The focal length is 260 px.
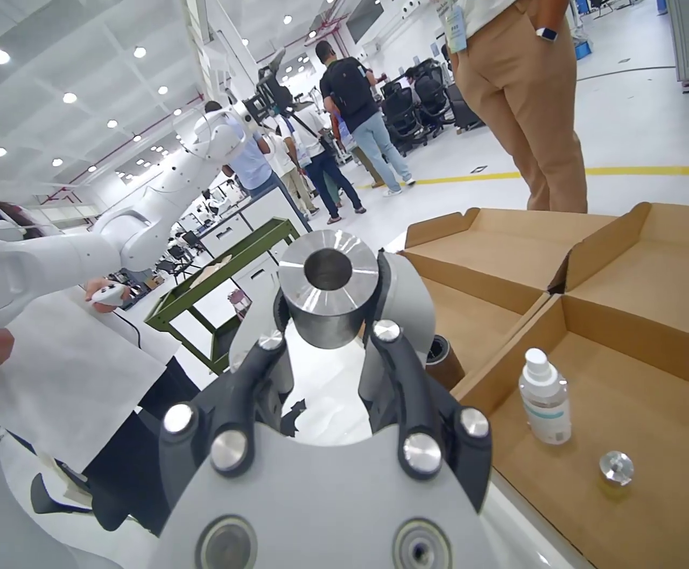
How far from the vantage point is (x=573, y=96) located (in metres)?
0.813

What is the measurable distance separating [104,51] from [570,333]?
5.667 meters

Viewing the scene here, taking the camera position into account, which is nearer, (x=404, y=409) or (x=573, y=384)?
(x=404, y=409)

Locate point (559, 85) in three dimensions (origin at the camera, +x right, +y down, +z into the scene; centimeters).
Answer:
(75.5, -62.8, 77.3)

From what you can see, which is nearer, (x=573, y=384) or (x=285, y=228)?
(x=573, y=384)

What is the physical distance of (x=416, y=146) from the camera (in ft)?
14.268

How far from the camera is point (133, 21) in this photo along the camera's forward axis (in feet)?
10.305

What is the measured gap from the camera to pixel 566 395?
0.209 meters

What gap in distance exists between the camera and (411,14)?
4.440 meters

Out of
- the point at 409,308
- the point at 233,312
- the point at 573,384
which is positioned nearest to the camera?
the point at 409,308

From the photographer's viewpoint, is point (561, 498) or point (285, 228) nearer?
point (561, 498)

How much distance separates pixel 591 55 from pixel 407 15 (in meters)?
3.247

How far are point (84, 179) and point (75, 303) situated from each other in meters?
7.463

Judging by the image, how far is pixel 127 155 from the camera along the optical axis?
5.758 meters

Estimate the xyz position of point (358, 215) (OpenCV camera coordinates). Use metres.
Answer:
(0.294, -0.719, 3.195)

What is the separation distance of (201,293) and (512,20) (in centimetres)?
143.3

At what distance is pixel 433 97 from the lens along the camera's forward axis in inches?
156.71

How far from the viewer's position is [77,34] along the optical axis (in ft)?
9.066

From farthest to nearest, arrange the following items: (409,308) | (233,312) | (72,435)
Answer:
(233,312) → (72,435) → (409,308)

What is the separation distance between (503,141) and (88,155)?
772.0cm

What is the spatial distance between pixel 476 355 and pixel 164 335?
2.751 feet

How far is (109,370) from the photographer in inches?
23.06

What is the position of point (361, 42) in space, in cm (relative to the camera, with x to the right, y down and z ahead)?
(61.9, -520.7, 550.4)
